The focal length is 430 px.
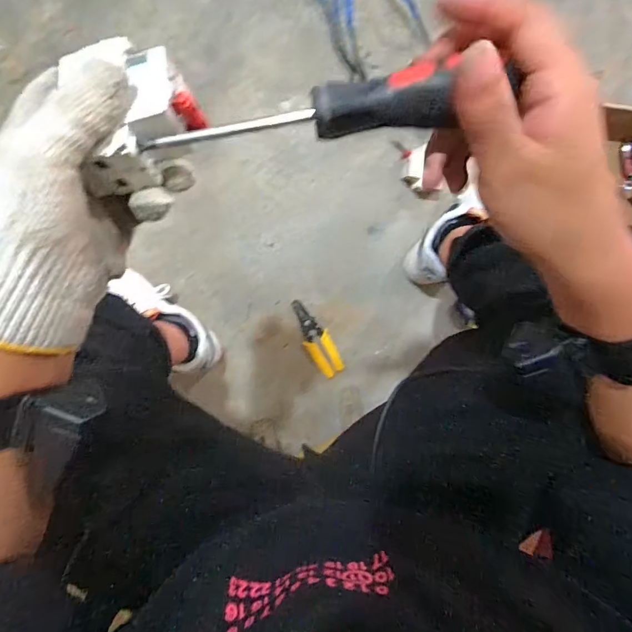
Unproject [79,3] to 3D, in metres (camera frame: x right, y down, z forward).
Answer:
(-0.406, -0.536, 0.732)

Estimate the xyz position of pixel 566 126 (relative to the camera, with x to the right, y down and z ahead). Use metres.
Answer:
(0.113, -0.086, 0.193)

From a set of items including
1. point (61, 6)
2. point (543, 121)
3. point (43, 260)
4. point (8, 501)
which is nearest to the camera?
point (543, 121)

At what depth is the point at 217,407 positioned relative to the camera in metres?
0.824

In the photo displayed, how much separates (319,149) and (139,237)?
14.46 inches

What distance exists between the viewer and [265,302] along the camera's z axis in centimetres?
80.8

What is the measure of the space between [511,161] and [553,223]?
3.9 cm

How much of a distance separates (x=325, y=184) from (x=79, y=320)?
62.0 cm

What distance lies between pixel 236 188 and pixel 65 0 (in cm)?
42.1

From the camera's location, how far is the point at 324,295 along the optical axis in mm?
823

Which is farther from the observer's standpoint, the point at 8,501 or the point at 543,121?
the point at 8,501

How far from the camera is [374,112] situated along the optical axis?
0.223 metres

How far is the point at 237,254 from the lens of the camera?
783 millimetres

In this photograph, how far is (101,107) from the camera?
0.716 feet

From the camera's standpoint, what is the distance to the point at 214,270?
2.598 feet

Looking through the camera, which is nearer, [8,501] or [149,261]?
[8,501]

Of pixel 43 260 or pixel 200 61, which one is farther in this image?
pixel 200 61

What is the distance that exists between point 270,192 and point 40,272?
60.2 cm

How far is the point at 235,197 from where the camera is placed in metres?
0.767

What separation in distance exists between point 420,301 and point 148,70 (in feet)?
2.182

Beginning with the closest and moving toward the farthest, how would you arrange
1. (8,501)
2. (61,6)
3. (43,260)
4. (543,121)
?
(543,121), (43,260), (8,501), (61,6)

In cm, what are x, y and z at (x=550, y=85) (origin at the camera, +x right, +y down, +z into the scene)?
(10.6, -10.4, 19.4)

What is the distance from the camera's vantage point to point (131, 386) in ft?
1.515
